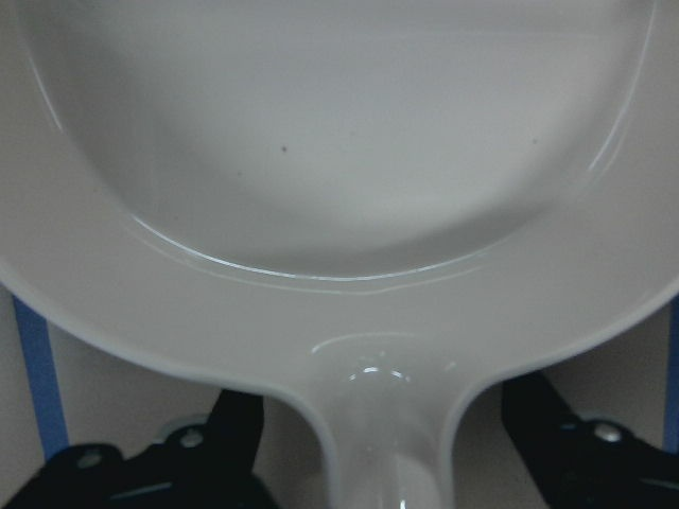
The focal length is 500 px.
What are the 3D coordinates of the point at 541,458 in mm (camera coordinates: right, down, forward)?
(44, 47, 112)

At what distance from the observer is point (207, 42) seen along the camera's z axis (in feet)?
0.523

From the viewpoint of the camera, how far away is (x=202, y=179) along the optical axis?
16.7 cm

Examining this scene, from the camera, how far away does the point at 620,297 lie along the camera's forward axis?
0.463 feet

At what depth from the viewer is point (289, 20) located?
16.0cm

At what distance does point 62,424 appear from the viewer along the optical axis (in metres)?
0.179

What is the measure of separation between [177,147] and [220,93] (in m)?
0.023

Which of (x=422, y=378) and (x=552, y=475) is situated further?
(x=422, y=378)

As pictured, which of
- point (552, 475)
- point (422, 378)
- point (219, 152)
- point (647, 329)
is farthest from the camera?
point (647, 329)

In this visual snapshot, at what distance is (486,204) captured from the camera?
0.176 meters

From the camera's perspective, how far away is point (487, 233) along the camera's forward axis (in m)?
0.177

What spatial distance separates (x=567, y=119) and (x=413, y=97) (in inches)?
2.18

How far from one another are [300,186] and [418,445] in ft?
0.305

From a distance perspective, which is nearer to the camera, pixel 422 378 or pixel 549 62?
pixel 422 378

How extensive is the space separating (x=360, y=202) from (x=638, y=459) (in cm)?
10.9

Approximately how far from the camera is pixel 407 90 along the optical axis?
0.167 meters

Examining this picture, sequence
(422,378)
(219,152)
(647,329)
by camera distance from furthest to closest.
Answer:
1. (647,329)
2. (219,152)
3. (422,378)

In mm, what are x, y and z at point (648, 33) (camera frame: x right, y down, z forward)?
(101, -74, 167)

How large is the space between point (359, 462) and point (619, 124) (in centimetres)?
14.5

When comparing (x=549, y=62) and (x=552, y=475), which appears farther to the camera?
(x=549, y=62)

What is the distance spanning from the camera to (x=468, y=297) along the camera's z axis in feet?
0.520

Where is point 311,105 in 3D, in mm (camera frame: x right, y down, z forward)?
(-12, -49, 166)

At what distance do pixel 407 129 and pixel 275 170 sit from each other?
4.7cm
